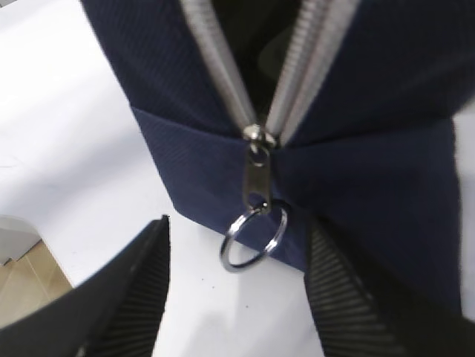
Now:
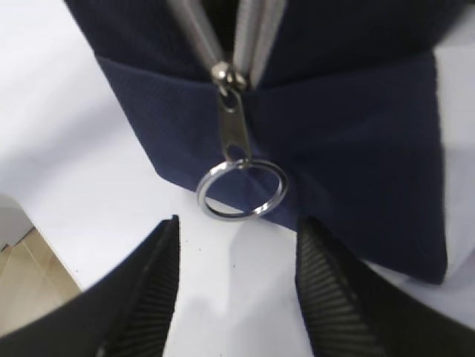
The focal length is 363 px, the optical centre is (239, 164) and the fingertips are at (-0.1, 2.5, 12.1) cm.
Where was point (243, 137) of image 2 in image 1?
[266, 187]
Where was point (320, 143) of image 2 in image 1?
[339, 195]
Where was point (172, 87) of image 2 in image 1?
[203, 140]
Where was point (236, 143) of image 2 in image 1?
[258, 192]
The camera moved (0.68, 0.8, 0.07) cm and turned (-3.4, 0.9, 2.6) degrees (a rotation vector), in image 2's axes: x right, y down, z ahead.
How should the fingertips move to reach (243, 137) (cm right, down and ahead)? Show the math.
Same point in image 1: (266, 187)
Lens distortion: small
With the camera's turn undone = (266, 187) rotated by (3.4, -0.9, -2.6) degrees = (261, 164)
Disparity in y = 164 - 137 = 27 px
Pixels from centre = 164 - 164 = 0 px
Depth = (focal length · move down - pixels from centre · move ahead) / disparity = (363 · 0.8 - 0 · 0.07) / 27 = (290.4 - 0) / 27 = 290.4 / 27 = 10.8 cm
Right of the camera = (x - centre x) · depth / focal length = (243 - 239) · 10.8 / 363 = 0.1 cm
Down from the camera = (y - centre y) · depth / focal length = (137 - 164) · 10.8 / 363 = -0.8 cm
Offset = (right, down, depth) - fingertips = (0.1, -0.8, 10.8) - (-0.1, 2.5, 12.1) = (0.2, -3.3, -1.3) cm
Between the fingers? no
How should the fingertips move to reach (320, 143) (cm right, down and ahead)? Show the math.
Same point in image 1: (339, 195)
Lens distortion: small
With the camera's turn undone = (339, 195) rotated by (3.4, -0.9, -2.6) degrees = (333, 169)
Disparity in y = 169 - 143 = 26 px
Pixels from centre = 169 - 164 = 5 px
Depth = (focal length · move down - pixels from centre · move ahead) / disparity = (363 · 0.8 - 5 · 0.07) / 26 = (290.4 - 0.35) / 26 = 290.05 / 26 = 11.2 cm
Right of the camera = (x - centre x) · depth / focal length = (320 - 239) · 11.2 / 363 = 2.5 cm
Down from the camera = (y - centre y) · depth / focal length = (143 - 164) · 11.2 / 363 = -0.6 cm
Offset = (right, down, depth) - fingertips = (2.5, -0.6, 11.2) - (-0.1, 2.5, 12.1) = (2.6, -3.1, -0.9) cm
Between the fingers? no
